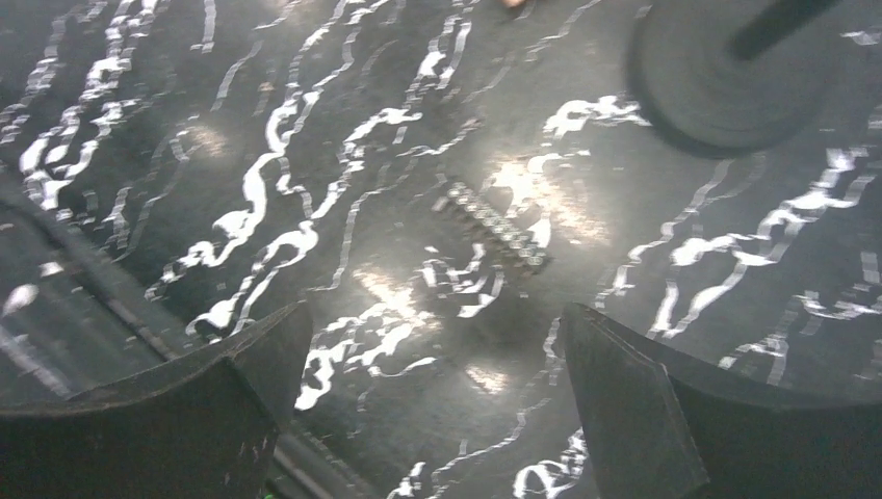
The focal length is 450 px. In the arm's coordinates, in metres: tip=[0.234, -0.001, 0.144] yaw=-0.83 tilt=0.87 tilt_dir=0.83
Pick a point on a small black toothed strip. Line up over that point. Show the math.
Small black toothed strip: at (491, 229)
Where the gripper would land: (459, 283)
Error right in the image ≈ 0.020 m
Error up in the image ≈ 0.033 m
Image right, in the arm's axes = (cos(yaw), sin(yaw)) = (cos(-0.83), sin(-0.83)) = (0.675, -0.738)
Image up, in the arm's axes = (-sin(yaw), cos(yaw)) = (0.738, 0.675)
Move = error right × image right + error up × image up = 0.020 × (0.675, -0.738) + 0.033 × (0.738, 0.675) = (0.038, 0.008) m
Goal = tip + move = (0.234, -0.001) + (0.038, 0.008) = (0.272, 0.007) m
Distance to move = √(0.038² + 0.008²) = 0.039 m
Lined up before the move (within 0.02 m)? 0.039 ≥ 0.02, so no
